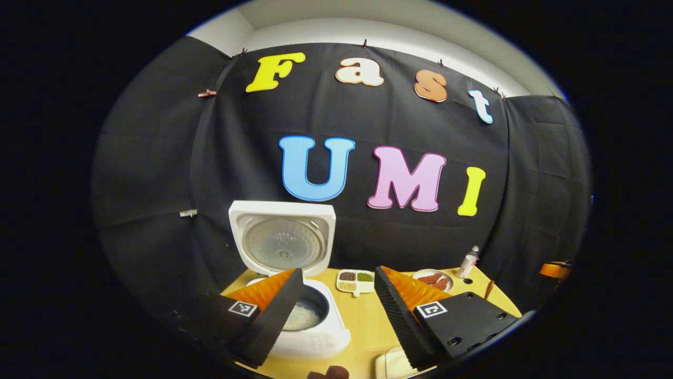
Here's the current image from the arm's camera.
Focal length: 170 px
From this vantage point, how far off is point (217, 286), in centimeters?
69.0 cm
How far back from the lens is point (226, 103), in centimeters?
62.6 cm
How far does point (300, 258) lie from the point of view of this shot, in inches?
15.5 in
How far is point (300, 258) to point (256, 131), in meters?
0.643 m
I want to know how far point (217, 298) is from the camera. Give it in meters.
0.063 m
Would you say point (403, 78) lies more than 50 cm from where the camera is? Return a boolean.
true
